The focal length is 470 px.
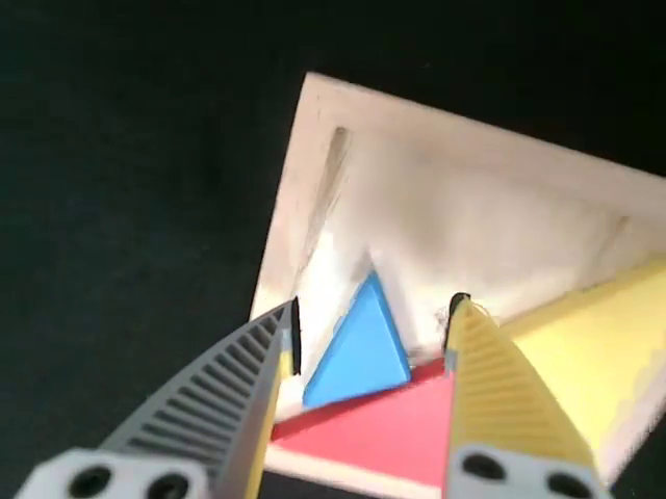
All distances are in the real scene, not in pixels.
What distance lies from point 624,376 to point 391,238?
0.078 m

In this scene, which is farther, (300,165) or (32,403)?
(32,403)

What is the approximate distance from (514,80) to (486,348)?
0.062m

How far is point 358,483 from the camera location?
0.152 m

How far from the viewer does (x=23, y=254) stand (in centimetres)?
13.6

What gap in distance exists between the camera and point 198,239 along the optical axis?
0.428 feet

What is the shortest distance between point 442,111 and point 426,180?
0.017 metres

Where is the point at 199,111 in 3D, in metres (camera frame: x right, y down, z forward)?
(-0.030, -0.033, 0.117)

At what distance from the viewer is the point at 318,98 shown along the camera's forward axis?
0.108 meters

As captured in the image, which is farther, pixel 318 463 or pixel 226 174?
pixel 318 463

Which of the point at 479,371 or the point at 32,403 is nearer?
the point at 479,371

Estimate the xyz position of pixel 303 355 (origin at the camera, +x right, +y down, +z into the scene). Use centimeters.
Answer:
(-0.6, 3.4, 14.3)

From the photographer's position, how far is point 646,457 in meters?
0.154

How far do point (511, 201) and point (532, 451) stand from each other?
63 mm

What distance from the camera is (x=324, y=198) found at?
12.2cm

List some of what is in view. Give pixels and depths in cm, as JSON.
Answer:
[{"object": "tray", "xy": [313, 136], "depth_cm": 11.2}, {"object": "yellow triangle", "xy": [593, 355], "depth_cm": 13.2}, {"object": "blue triangle", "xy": [359, 355], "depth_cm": 13.8}]

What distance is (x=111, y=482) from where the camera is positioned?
0.069 meters

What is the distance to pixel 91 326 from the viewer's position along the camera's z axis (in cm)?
14.4
